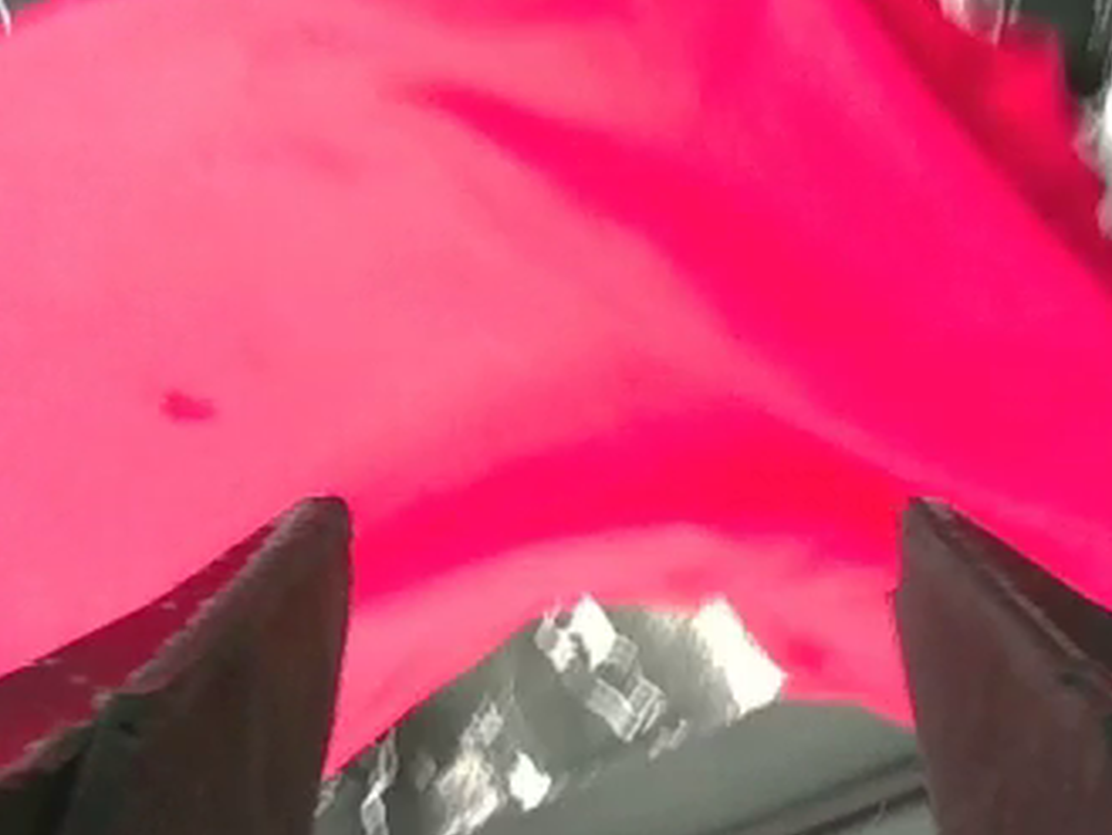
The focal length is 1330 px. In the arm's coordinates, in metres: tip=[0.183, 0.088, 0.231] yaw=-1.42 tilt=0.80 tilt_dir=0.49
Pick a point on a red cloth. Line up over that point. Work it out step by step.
Red cloth: pixel (539, 197)
Where the gripper would land: (884, 345)
Gap right in the image ≈ -0.101 m
Gap up in the image ≈ 0.038 m
Image right, in the arm's axes = (cos(yaw), sin(yaw)) = (cos(-1.42), sin(-1.42)) = (0.150, -0.989)
Image up, in the arm's axes = (-sin(yaw), cos(yaw)) = (0.989, 0.150)
Move = gap right · image right + gap up · image up = -0.101 · (0.150, -0.989) + 0.038 · (0.989, 0.150) = (0.022, 0.106) m
Target = tip + move = (0.183, 0.088) + (0.022, 0.106) = (0.205, 0.194) m
Length of the move = √(0.022² + 0.106²) = 0.108 m
Lined up already (within 0.02 m)? 0.108 ≥ 0.02, so no
